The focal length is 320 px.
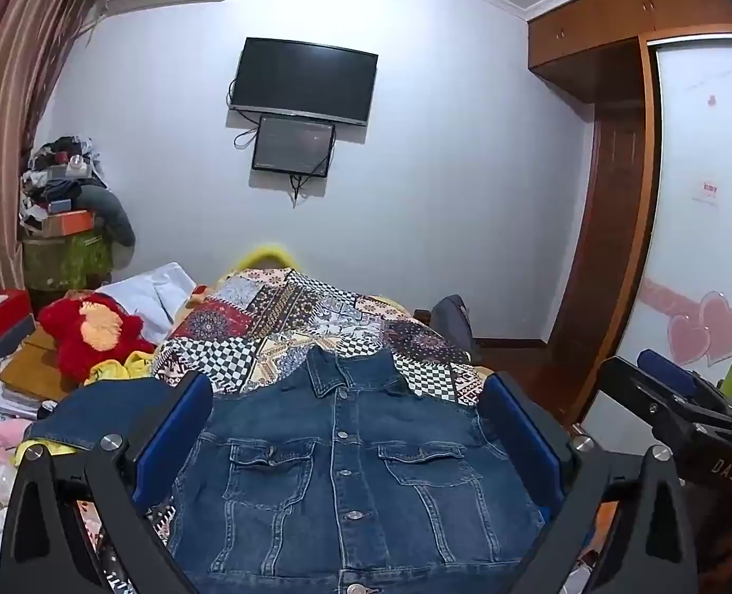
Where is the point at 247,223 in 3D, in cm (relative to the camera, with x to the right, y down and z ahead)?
(-65.2, -40.4, 166.2)

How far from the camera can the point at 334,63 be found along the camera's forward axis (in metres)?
1.381

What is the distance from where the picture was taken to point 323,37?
1.356m

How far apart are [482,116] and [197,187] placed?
175.5 cm

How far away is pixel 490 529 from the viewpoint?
27.1 centimetres

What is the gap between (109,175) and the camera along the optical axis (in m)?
1.356

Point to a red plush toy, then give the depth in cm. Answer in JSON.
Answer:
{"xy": [89, 333], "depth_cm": 52.8}

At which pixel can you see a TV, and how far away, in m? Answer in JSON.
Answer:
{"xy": [304, 80], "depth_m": 1.387}

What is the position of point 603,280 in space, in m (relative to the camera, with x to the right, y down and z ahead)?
(1.593, -0.084, 1.737)

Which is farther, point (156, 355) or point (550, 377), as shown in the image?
point (550, 377)

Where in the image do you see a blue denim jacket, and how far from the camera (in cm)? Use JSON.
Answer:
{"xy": [346, 480], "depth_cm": 36.6}

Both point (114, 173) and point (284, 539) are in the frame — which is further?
point (114, 173)

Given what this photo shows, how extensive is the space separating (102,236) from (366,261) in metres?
1.566

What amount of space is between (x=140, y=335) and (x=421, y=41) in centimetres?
201.7

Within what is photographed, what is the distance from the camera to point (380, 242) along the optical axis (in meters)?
1.856

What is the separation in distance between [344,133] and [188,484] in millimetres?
1706

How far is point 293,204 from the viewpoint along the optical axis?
168.1 centimetres

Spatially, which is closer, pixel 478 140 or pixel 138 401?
pixel 138 401

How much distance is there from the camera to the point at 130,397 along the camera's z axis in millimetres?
406

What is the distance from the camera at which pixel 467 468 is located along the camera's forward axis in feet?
1.336

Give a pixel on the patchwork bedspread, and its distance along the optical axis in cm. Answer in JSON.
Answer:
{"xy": [294, 311], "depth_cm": 91.2}
